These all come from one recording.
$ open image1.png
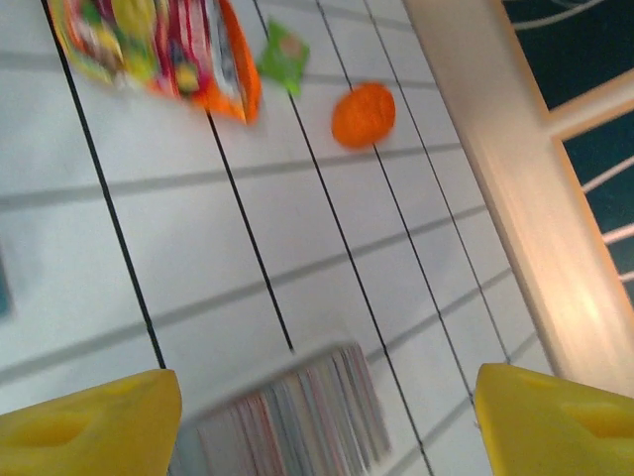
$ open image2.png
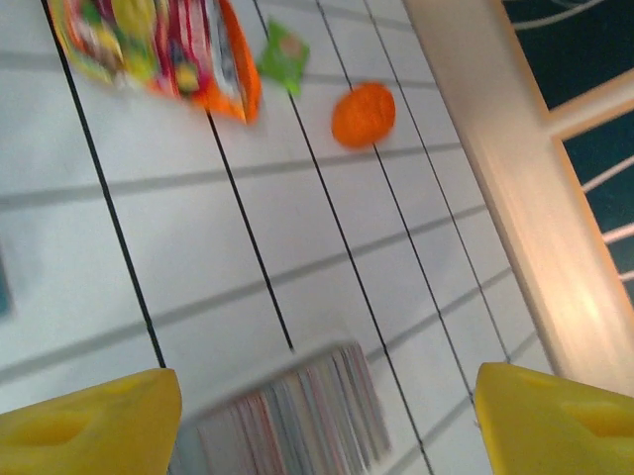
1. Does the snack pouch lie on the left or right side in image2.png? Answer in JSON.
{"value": "left"}
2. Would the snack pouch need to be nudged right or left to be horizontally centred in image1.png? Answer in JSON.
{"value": "right"}
